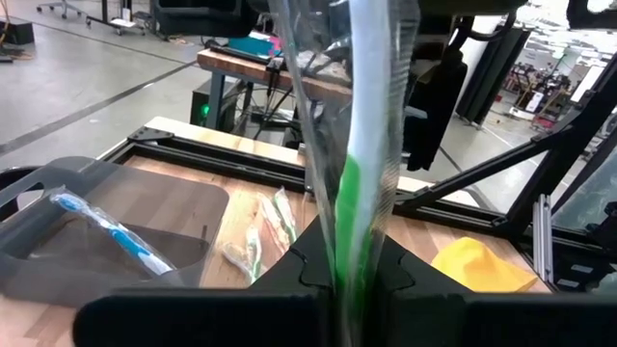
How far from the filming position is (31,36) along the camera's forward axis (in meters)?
3.591

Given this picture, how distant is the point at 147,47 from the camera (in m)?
4.834

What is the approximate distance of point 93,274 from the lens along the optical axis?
265 millimetres

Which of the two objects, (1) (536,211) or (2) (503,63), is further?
(2) (503,63)

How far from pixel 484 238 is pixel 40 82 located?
3696 mm

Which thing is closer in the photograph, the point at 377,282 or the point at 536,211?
the point at 377,282

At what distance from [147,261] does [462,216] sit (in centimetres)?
56.5

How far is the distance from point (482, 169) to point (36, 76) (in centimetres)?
380.5

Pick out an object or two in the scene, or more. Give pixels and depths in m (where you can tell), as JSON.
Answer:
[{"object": "wrapped green toothbrush", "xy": [349, 145]}, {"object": "tray", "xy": [115, 226], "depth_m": 0.340}]

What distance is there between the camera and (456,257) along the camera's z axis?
483mm

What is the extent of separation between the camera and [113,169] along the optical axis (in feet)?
1.212

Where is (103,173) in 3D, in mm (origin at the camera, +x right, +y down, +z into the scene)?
(-248, -4, 371)

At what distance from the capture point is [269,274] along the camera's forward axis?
0.213ft

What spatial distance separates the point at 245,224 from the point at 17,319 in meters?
0.255

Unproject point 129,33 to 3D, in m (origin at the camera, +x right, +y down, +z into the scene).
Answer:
(-3.075, -2.430, 5.260)

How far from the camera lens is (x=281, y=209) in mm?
507

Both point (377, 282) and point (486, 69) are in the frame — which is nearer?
point (377, 282)

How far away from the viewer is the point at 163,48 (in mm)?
5040
